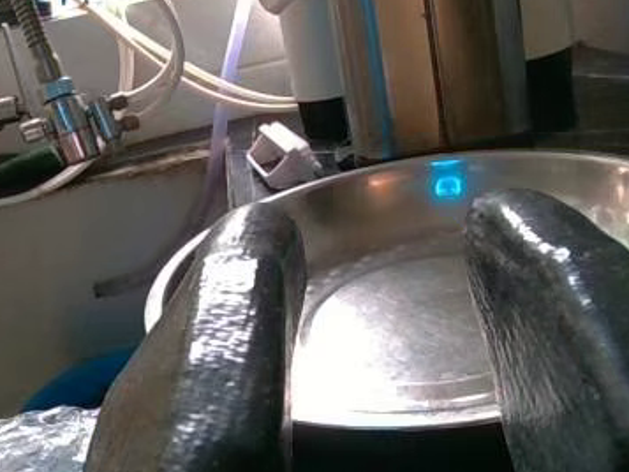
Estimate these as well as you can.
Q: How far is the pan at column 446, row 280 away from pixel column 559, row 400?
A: Approximately 0.202 m
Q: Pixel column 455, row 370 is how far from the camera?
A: Approximately 0.227 m
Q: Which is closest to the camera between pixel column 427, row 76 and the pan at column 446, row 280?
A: The pan at column 446, row 280
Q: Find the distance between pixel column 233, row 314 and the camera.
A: Approximately 0.067 m
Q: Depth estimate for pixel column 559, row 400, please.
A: Approximately 0.070 m
